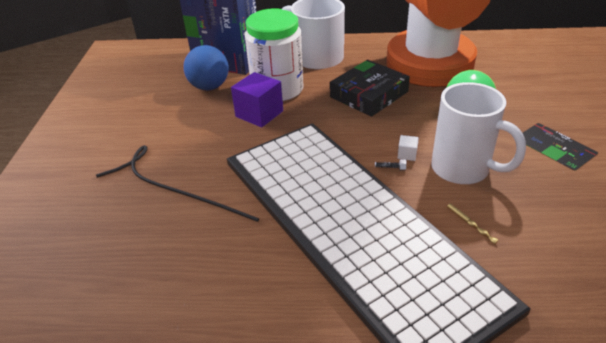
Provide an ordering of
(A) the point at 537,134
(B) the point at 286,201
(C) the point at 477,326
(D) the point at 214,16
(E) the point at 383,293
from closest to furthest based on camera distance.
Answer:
(C) the point at 477,326, (E) the point at 383,293, (B) the point at 286,201, (A) the point at 537,134, (D) the point at 214,16

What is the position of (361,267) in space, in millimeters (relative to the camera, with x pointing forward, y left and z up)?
(516, -58, -95)

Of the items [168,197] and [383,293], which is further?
[168,197]

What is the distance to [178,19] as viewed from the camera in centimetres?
117.0

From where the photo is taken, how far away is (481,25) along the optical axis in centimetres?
116.2

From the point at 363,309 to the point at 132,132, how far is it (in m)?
0.43

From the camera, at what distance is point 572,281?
1.675 ft

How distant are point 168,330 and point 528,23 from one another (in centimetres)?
102.9

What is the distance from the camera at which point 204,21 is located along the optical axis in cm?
80.1

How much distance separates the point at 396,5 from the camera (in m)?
1.14

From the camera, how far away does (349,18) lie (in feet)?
3.80

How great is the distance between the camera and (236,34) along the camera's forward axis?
796mm

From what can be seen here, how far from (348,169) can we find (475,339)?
246mm

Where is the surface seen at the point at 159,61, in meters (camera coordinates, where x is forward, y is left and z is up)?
(0.886, 0.242, 0.186)

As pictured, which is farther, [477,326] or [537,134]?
[537,134]

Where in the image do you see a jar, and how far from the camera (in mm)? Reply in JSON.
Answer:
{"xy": [276, 48], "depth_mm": 713}

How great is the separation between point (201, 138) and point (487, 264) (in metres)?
0.40

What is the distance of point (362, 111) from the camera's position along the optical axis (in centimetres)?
74.3

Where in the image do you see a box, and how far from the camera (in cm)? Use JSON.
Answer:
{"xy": [369, 87], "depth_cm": 74.4}

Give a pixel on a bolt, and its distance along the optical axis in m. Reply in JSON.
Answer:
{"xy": [393, 165], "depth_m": 0.642}
